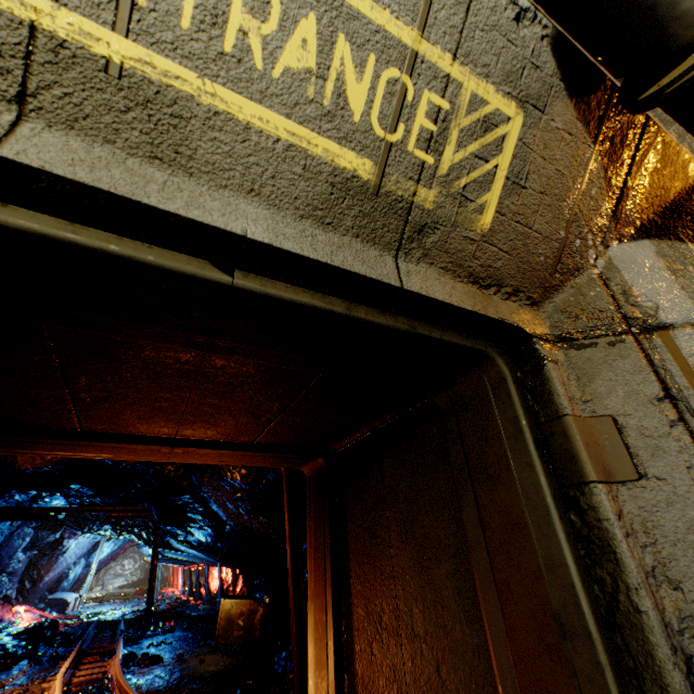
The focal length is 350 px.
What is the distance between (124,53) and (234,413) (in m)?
1.34

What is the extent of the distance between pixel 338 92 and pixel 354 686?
2.41m

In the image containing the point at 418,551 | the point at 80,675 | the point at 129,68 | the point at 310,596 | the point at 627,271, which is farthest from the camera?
the point at 80,675

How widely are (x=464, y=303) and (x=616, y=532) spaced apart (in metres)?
0.71

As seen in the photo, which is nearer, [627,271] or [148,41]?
[148,41]

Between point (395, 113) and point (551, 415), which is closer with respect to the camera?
point (395, 113)

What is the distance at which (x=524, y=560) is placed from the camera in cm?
102

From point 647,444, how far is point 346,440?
4.78ft

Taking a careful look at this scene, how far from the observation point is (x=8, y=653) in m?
8.65

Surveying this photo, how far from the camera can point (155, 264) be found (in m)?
0.76

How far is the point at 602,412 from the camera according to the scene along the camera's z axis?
3.51ft

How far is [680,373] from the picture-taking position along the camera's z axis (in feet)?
3.58

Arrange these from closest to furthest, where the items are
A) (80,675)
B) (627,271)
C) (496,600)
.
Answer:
(496,600)
(627,271)
(80,675)

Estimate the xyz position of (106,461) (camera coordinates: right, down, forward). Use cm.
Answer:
(-658, 313, 951)

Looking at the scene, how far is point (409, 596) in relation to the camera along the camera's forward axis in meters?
1.47

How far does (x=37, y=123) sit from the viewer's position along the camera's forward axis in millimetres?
654

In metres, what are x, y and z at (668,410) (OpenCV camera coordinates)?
(0.97, 0.19, 1.04)

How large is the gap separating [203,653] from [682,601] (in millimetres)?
10233

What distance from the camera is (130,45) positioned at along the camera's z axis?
682 mm

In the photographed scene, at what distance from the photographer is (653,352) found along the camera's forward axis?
114cm

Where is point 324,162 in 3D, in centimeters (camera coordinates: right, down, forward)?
(-6, -47, 87)

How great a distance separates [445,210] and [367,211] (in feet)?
0.85

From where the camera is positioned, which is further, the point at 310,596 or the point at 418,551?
the point at 310,596
